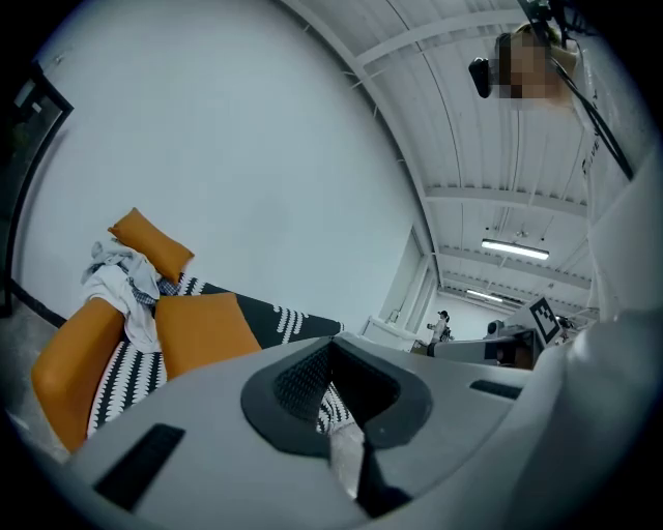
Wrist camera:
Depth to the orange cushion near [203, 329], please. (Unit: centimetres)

41.9

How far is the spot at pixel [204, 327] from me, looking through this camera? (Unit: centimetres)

42.7

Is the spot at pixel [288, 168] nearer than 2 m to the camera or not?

Yes.

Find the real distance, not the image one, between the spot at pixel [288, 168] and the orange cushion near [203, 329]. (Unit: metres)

0.940

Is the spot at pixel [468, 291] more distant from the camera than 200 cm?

Yes.

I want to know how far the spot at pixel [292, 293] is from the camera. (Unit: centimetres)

104.7

